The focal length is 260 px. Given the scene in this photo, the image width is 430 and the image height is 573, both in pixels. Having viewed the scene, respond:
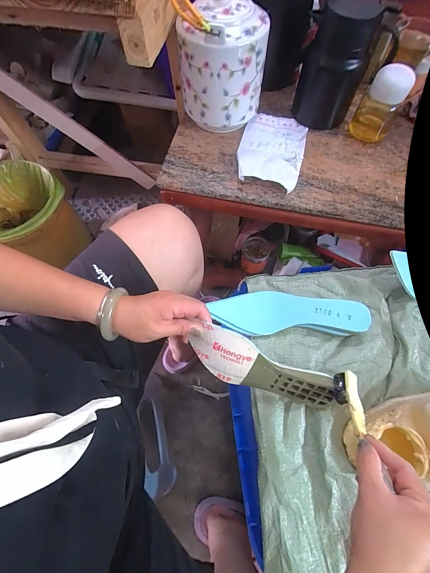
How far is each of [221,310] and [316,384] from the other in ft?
0.59

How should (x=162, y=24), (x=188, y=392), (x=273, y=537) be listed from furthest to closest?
(x=188, y=392)
(x=162, y=24)
(x=273, y=537)

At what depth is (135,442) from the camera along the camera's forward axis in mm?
335

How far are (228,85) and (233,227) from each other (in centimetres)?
31.2

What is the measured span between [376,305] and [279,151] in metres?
0.34

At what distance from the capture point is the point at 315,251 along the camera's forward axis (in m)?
0.82

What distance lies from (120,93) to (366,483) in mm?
1147

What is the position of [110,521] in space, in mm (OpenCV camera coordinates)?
(-106, 239, 265)

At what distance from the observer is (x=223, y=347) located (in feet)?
1.11

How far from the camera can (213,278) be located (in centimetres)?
83.1

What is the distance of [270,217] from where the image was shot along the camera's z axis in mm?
503

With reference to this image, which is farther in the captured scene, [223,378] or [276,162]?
[276,162]

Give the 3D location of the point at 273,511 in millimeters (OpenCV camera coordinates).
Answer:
(73, 281, 326)

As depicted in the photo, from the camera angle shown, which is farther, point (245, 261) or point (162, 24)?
point (245, 261)

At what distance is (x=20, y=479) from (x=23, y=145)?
3.405 ft

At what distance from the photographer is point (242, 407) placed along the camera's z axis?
528 millimetres

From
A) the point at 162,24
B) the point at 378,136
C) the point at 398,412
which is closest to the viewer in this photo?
the point at 398,412

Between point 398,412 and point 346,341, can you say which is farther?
point 346,341

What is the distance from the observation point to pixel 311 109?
517 mm

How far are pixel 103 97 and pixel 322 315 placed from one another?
99.2 cm

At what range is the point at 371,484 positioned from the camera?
0.24m

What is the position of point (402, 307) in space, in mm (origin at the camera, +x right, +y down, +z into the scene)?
(316, 35, 438)

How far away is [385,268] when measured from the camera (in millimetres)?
477
